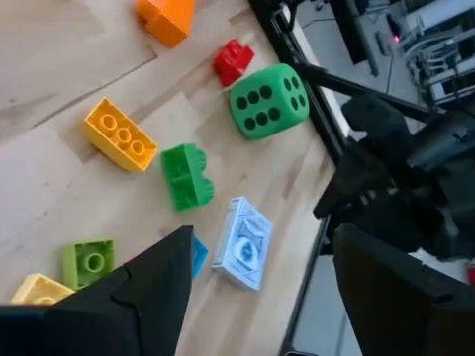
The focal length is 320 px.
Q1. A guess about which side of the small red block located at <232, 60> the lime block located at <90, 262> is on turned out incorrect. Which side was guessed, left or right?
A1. right

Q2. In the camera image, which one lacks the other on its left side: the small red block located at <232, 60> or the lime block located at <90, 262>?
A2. the lime block

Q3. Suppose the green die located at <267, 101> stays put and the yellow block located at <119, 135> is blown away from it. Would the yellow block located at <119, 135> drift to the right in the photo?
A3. no

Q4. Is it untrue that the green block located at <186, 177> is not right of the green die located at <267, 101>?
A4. no

